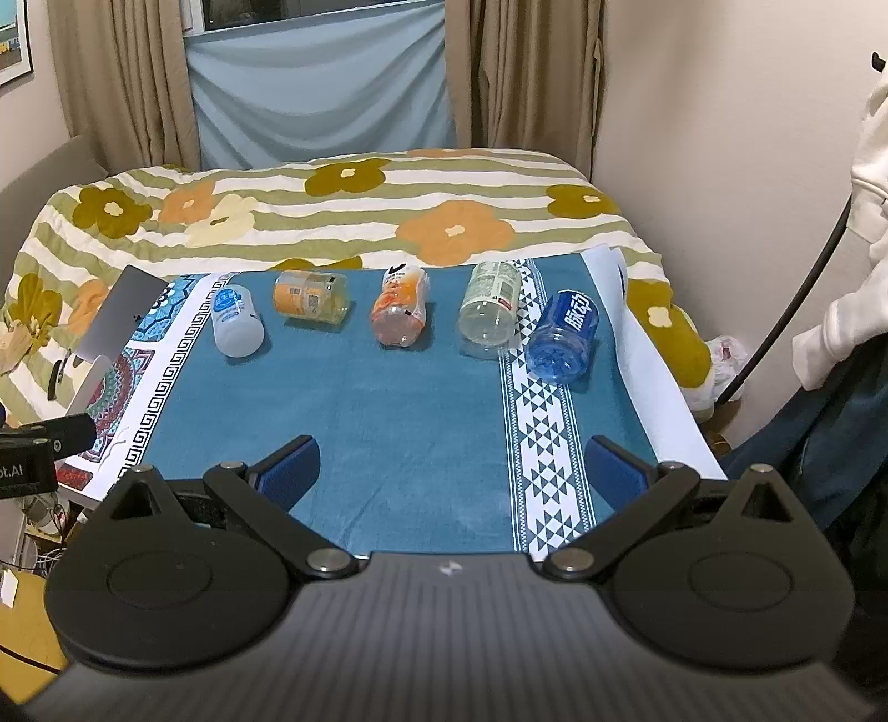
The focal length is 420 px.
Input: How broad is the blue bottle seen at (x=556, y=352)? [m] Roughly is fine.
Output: ~0.06 metres
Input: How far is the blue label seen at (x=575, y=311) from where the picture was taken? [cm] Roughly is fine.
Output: ~42 centimetres
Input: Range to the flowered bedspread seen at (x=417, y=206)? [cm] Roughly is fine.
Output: ~109 centimetres
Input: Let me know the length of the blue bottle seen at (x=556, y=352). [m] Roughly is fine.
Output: ~0.10 metres
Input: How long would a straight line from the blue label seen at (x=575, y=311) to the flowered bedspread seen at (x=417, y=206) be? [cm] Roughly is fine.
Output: ~78 centimetres
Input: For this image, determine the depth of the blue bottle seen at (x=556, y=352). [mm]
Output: ~404 millimetres
